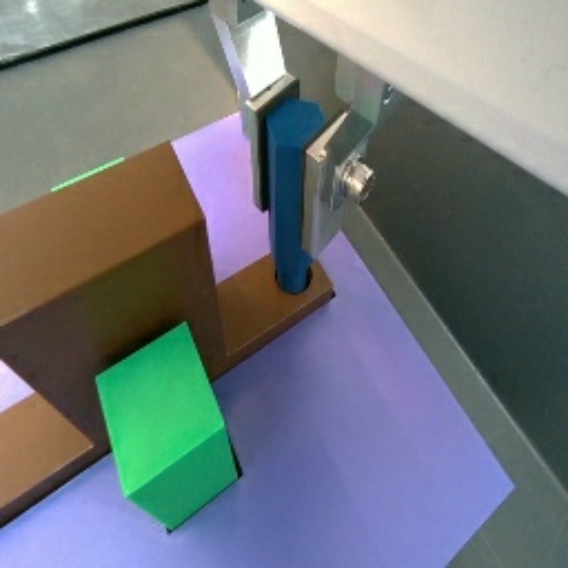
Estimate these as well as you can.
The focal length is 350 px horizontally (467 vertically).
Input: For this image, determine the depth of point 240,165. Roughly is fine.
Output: 23 centimeters
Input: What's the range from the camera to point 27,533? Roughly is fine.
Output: 14 centimeters
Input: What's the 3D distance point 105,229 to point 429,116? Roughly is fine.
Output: 21 centimeters
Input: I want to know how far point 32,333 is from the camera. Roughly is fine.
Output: 9 centimeters
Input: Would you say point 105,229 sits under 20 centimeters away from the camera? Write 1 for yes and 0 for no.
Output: 1
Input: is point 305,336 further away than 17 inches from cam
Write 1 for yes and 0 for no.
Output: 0
